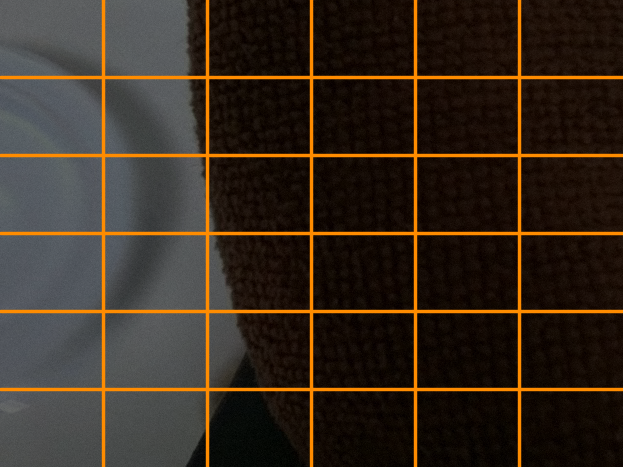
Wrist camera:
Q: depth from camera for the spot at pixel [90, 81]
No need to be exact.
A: About 10 inches.
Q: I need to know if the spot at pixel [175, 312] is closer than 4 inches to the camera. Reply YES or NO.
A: NO.
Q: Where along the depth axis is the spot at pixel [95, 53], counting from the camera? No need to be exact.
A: About 10 inches.
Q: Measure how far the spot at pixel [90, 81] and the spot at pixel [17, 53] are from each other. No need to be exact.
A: About 1 inch.
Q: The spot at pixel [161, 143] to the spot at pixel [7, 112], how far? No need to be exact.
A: About 2 inches.
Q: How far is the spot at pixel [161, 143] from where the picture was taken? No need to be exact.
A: About 10 inches.
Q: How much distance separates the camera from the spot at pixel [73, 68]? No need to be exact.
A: About 10 inches.
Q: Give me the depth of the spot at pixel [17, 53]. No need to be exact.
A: About 10 inches.
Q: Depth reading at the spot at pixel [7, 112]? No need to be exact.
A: About 9 inches.
